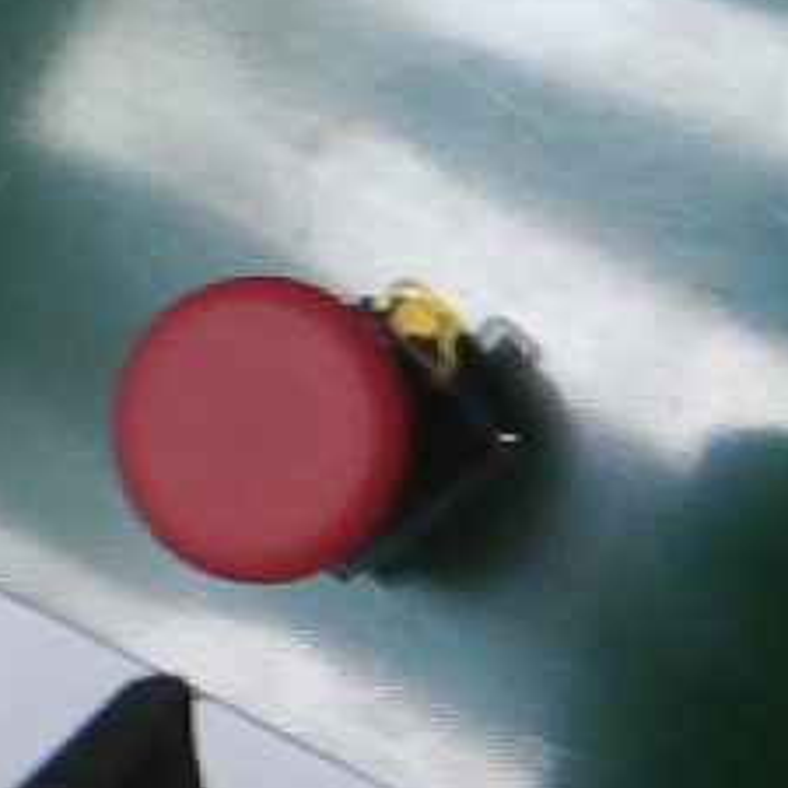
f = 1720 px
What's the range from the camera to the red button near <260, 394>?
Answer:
It's about 214 mm away.
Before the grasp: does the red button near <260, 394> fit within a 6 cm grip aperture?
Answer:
yes
